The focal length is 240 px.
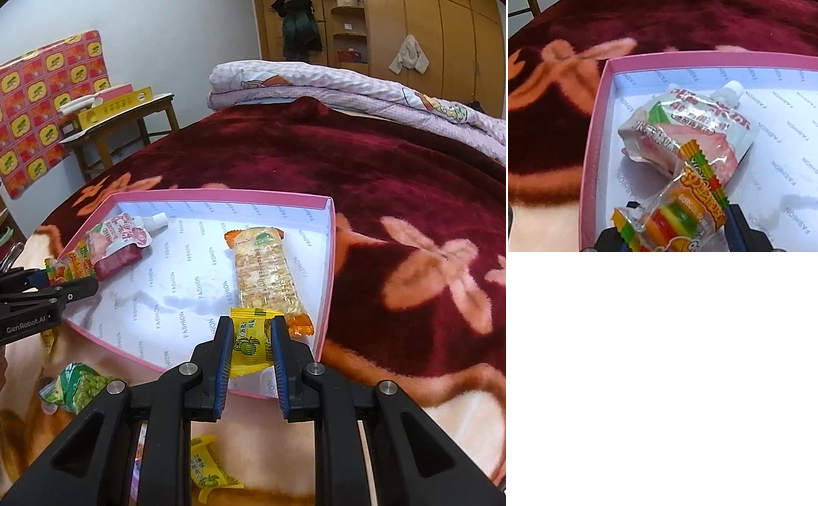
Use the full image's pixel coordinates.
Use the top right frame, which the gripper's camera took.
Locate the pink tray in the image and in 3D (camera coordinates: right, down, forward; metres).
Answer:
(592, 155), at (-0.041, 0.016, 0.134)

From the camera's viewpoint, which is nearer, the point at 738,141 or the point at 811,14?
the point at 738,141

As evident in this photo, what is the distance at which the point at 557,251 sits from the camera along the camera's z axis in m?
0.124

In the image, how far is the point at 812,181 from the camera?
0.142 m

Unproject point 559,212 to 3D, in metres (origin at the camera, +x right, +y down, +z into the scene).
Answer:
(-0.070, 0.056, 0.141)

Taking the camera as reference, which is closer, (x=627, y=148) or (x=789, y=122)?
(x=627, y=148)

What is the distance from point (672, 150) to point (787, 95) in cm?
13.6

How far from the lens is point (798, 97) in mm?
195

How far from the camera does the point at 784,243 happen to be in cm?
11.8

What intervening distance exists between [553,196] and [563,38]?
0.237 meters

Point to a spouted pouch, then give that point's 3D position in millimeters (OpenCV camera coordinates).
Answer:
[687, 129], at (14, 2, 134)

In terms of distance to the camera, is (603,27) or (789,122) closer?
(789,122)

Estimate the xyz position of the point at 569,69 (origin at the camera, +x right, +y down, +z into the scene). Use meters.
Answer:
(-0.095, -0.058, 0.225)

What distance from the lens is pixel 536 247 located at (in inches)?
4.94

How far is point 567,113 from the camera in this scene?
194 mm

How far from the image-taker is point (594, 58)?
0.229m

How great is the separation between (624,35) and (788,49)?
21.1cm

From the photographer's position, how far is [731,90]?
178 millimetres

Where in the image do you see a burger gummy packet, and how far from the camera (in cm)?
[676, 225], 9.6 cm

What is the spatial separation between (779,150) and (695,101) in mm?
74
